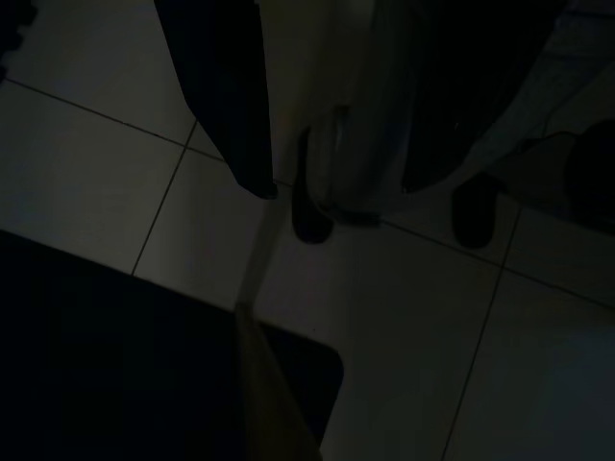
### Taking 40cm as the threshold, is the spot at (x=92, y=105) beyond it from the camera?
Yes.

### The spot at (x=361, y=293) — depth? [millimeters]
660mm.

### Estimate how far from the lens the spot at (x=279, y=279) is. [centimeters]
65.1cm.

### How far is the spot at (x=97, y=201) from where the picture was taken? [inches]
25.4in.

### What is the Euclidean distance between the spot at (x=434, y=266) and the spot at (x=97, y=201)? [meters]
0.588m.

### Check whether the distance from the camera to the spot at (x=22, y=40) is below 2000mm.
Yes.

